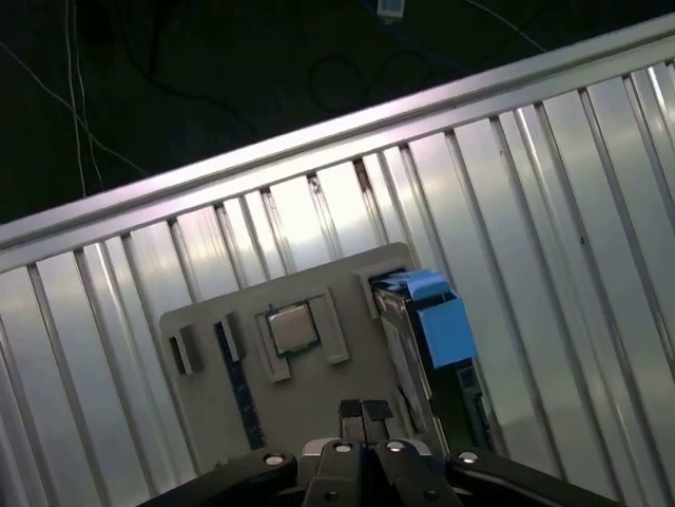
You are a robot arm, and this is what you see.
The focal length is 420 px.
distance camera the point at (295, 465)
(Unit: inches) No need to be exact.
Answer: 4 inches
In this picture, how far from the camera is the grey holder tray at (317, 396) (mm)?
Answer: 331 millimeters
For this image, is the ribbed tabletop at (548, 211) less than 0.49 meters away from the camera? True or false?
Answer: True
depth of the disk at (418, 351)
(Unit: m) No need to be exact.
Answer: 0.19 meters
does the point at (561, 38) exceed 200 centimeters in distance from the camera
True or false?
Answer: False
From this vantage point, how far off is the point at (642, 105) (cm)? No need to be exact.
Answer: 35 centimeters
